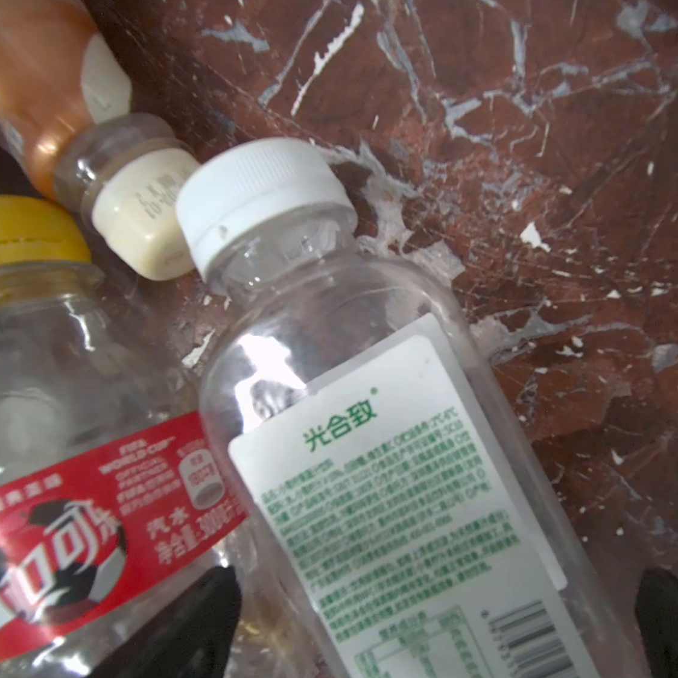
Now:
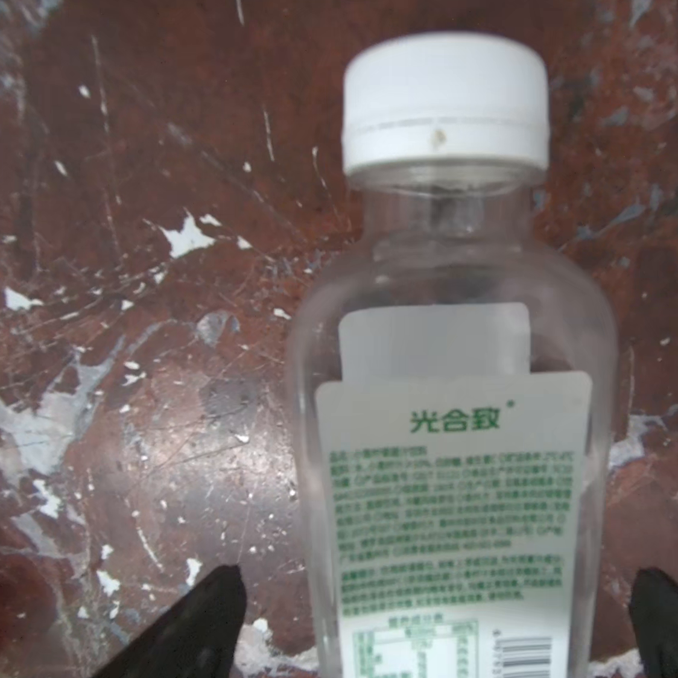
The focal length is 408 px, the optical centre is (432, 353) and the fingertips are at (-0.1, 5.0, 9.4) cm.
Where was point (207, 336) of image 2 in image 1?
[656, 360]
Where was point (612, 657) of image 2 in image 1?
out of view
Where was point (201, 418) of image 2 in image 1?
[597, 419]
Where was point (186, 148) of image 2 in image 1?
out of view
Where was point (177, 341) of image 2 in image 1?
[629, 348]
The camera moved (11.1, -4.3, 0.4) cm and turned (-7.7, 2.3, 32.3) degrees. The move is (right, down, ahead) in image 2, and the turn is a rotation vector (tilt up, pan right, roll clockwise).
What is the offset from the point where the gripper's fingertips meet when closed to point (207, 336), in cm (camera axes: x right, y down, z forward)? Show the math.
Match in image 1: (656, 360)
Lens distortion: small
With the camera's turn undone = (656, 360) rotated by (7.7, -2.3, -32.3) degrees = (596, 191)
Parallax in x = 596 - 207 = 389 px
Pixels from centre = 596 - 432 = 164 px
Depth = (focal length * move right - pixels from centre * move ahead) / parallax = (408 * 11.1 - 164 * 0.4) / 389 = (4528.8 - 65.6) / 389 = 4463.2 / 389 = 11.5 cm
Right of the camera = (x - centre x) * depth / focal length = (207 - 432) * 11.5 / 408 = -6.3 cm
Down from the camera = (y - centre y) * depth / focal length = (336 - 353) * 11.5 / 408 = -0.5 cm
Offset = (right, down, depth) - fingertips = (-6.3, -0.5, 11.5) - (-0.1, 5.0, 9.4) = (-6.2, -5.5, 2.1) cm
Between the fingers? no
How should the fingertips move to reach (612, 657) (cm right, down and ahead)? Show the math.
Match in image 1: out of view, so can't triangulate
Depth by eye: about 14.9 cm
Right of the camera: about 6.6 cm
Down from the camera: about 10.4 cm
Offset = (right, down, depth) - fingertips = (6.6, 10.4, 14.9) - (-0.1, 5.0, 9.4) = (6.7, 5.4, 5.5) cm
Between the fingers? no
